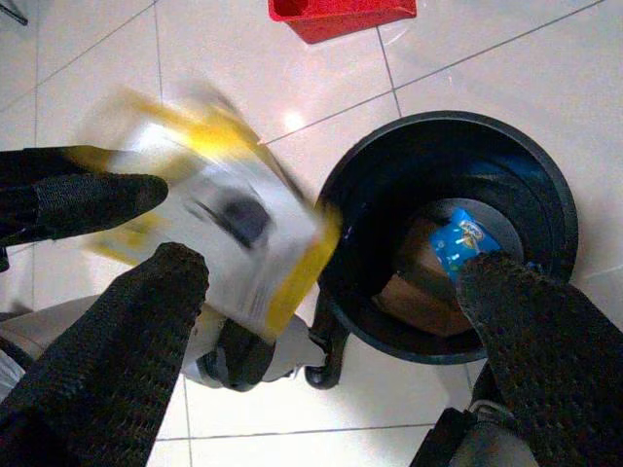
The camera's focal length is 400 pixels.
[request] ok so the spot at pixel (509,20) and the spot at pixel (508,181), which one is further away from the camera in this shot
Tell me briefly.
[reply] the spot at pixel (509,20)
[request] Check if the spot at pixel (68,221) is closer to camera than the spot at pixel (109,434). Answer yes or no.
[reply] No
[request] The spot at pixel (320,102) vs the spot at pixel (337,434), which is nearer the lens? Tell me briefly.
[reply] It's the spot at pixel (337,434).
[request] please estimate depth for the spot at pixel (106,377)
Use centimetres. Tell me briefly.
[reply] Depth: 6.1 cm.
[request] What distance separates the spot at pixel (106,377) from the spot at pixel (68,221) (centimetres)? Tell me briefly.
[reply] Close to 13.8 cm.
